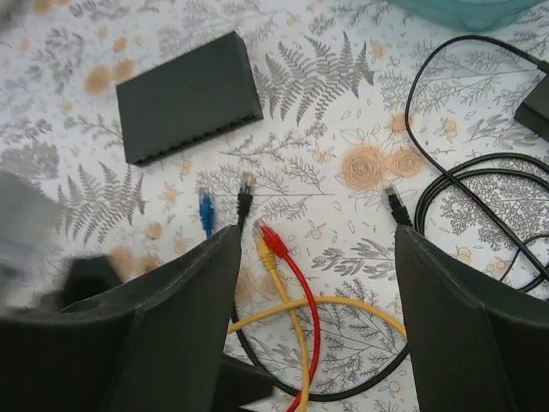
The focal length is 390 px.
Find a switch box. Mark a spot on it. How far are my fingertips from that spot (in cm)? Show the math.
Where the fingertips would meet: at (316, 236), depth ≈ 14.9 cm
Switch box: at (185, 96), depth ≈ 41.9 cm
Ahead = object depth − fingertip depth = 41.9 − 14.9 = 27.0 cm
Right of the fingertips ≈ -14.3 cm
Down from the fingertips ≈ -11.4 cm
Straight-line distance = √(ahead² + right² + down²) = √(27.0² + (-14.3)² + (-11.4)²) = 32.6 cm
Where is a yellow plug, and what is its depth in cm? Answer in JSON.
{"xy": [264, 253], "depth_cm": 37.8}
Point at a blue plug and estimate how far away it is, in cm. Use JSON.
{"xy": [205, 209], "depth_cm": 40.3}
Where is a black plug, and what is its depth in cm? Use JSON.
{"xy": [246, 205], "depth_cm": 39.8}
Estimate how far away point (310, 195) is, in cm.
38.5
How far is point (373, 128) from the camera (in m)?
0.381
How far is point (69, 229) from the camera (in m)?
0.461
